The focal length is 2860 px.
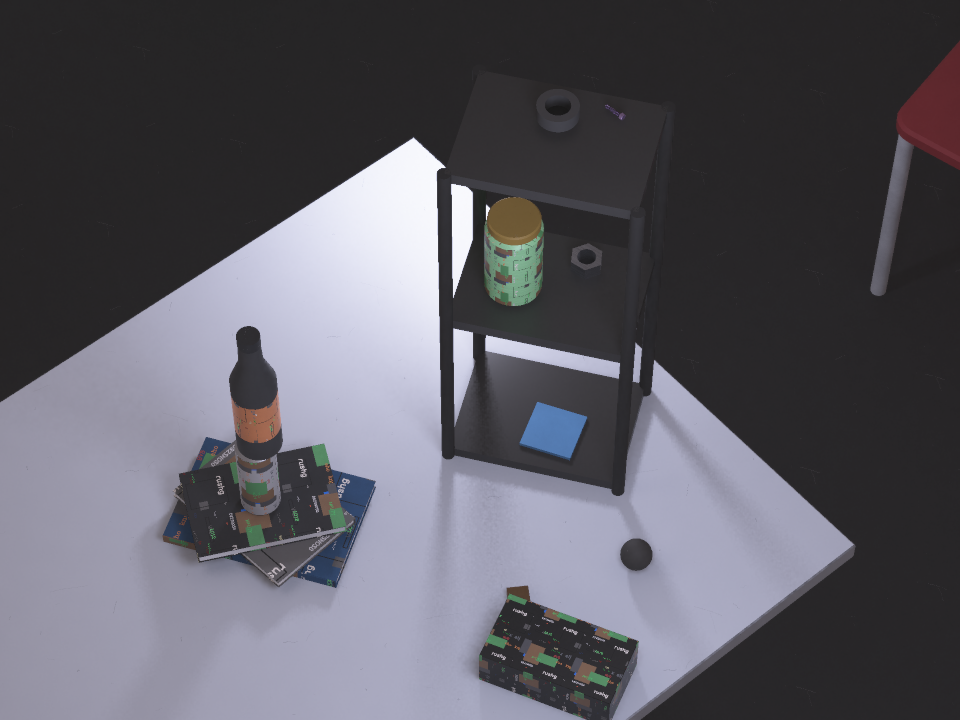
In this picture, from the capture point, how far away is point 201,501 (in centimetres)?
381.2

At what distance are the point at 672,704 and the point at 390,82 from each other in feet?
4.638

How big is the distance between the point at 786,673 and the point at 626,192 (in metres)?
1.480

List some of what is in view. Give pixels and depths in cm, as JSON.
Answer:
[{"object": "bottle", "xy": [255, 399], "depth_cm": 357.9}, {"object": "book", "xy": [250, 532], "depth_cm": 378.4}]

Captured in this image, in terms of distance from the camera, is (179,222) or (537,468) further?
(179,222)

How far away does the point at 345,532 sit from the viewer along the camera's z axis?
12.514 feet

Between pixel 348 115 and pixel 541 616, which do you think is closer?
pixel 541 616

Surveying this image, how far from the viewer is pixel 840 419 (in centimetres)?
495.1

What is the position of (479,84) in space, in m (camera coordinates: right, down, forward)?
(-0.001, -0.337, 3.499)

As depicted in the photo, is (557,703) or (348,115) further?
(348,115)

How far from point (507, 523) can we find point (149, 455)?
50.0 cm

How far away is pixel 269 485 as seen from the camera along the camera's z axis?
3.746 meters

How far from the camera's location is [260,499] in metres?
3.763

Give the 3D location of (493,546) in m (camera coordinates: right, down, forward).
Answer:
(0.018, 0.249, 3.819)

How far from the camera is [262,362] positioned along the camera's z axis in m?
3.557

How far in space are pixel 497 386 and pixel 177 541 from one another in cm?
49.4

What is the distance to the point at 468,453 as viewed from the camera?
3.891 m

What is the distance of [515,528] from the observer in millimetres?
3835
